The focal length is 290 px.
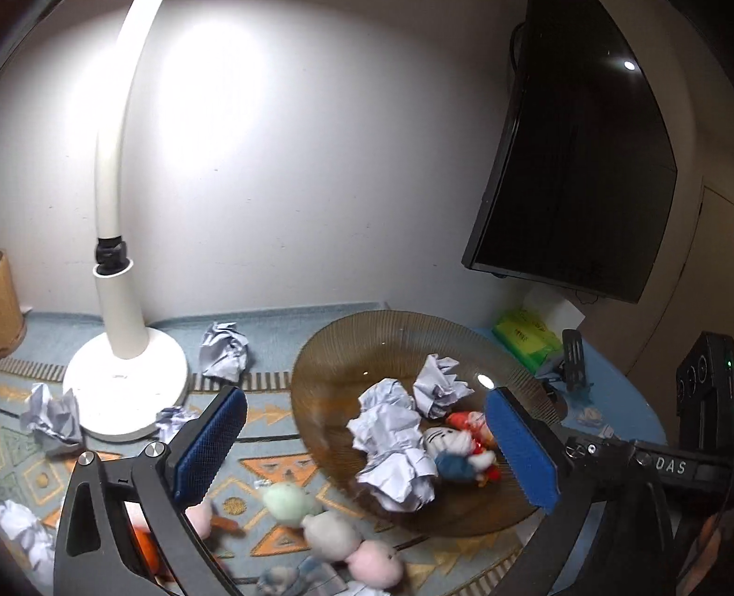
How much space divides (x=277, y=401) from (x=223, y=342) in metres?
0.084

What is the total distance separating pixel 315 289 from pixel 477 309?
0.303 m

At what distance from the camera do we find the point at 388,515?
15.4cm

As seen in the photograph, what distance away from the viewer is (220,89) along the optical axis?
20.3 cm

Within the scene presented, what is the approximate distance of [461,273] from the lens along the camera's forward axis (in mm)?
443

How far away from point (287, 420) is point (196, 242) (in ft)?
0.707

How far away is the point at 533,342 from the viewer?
438 millimetres

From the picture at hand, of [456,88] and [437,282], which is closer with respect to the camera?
[456,88]

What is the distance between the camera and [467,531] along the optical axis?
0.140 meters

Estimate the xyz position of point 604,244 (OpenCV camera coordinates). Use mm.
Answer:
(419, -98, 371)

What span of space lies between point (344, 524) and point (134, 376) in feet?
0.790

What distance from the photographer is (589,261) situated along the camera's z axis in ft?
1.241

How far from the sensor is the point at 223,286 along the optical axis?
31.5cm

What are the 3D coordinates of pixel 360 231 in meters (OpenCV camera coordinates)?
(-0.007, -0.082, 0.346)

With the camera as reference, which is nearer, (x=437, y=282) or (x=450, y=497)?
(x=450, y=497)

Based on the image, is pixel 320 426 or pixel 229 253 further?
pixel 229 253

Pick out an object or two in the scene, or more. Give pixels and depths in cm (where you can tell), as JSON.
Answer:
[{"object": "ribbed amber glass bowl", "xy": [347, 348]}, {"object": "loose paper ball", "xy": [224, 350], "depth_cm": 27.4}, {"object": "patterned cloth", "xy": [269, 433], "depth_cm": 23.6}]

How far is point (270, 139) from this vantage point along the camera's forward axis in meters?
0.253
